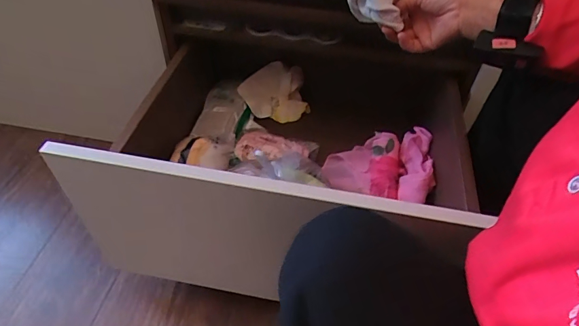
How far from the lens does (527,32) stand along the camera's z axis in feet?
1.464

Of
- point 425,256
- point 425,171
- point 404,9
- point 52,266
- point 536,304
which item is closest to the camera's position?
point 536,304

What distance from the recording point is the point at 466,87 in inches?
27.97

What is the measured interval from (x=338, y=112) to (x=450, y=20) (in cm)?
37.9

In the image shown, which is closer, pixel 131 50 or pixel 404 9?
pixel 404 9

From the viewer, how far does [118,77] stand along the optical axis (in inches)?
41.63

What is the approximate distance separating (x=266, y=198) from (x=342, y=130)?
444mm

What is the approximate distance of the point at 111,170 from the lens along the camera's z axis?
1.575ft

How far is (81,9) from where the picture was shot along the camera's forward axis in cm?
73.3

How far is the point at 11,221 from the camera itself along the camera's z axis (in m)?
0.815

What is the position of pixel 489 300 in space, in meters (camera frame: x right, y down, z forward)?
(0.135, 0.093, 0.268)

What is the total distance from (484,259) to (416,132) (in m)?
0.494

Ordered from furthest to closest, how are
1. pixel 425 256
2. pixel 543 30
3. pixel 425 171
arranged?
pixel 425 171 > pixel 543 30 > pixel 425 256

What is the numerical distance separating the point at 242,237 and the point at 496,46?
0.395m

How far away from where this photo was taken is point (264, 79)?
0.888m

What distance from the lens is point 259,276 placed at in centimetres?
61.3

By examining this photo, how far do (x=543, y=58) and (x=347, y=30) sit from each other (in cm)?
30.5

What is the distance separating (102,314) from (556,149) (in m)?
0.718

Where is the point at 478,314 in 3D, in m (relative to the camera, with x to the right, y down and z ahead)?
(0.138, 0.111, 0.290)

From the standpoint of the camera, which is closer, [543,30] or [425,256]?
[425,256]

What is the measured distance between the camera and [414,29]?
21.92 inches

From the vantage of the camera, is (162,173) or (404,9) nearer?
(162,173)

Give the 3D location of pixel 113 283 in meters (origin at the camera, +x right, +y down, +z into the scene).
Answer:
(-0.322, 0.220, 0.724)
